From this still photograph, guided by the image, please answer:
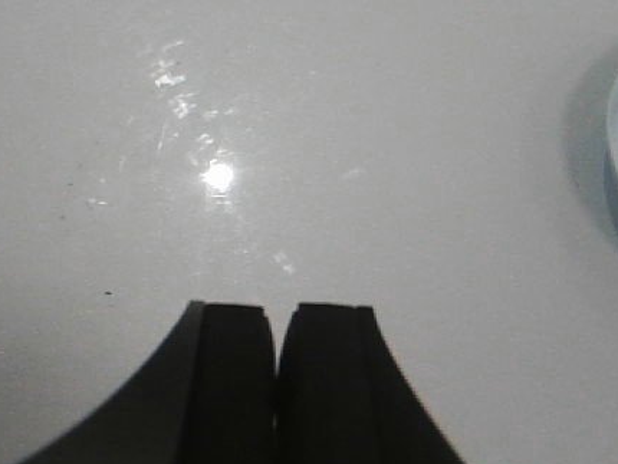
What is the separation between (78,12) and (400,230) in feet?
0.811

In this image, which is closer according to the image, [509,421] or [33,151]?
[509,421]

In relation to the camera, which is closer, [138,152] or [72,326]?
[72,326]

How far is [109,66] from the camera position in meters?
0.420

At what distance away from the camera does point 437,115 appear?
40.5cm

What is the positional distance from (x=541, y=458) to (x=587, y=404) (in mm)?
35

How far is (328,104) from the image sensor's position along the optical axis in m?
0.408

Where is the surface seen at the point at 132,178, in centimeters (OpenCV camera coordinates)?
(-9.8, -2.9, 38.6)

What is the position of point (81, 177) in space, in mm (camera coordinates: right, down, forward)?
(-127, -30, 387)

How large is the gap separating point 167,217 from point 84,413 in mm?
106

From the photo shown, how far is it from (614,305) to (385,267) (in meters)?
0.112

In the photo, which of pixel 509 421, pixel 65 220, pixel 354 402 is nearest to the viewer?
pixel 354 402

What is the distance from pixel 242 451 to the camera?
0.081 m

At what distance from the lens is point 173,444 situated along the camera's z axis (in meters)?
0.077

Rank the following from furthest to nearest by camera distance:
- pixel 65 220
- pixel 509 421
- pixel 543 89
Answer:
pixel 543 89 → pixel 65 220 → pixel 509 421

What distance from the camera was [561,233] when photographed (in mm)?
374

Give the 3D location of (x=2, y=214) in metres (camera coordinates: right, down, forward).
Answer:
(-0.166, -0.009, 0.377)

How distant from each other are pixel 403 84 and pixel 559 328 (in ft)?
0.530

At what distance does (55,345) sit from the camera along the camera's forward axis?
34.6 centimetres

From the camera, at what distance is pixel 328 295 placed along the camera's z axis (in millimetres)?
359

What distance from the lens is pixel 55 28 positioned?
0.432 metres

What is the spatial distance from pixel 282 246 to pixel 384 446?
28.8cm

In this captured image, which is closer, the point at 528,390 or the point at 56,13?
the point at 528,390
